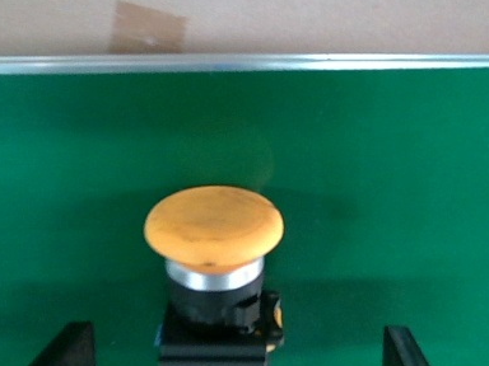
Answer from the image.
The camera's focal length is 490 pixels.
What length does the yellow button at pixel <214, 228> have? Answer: approximately 1.6 inches
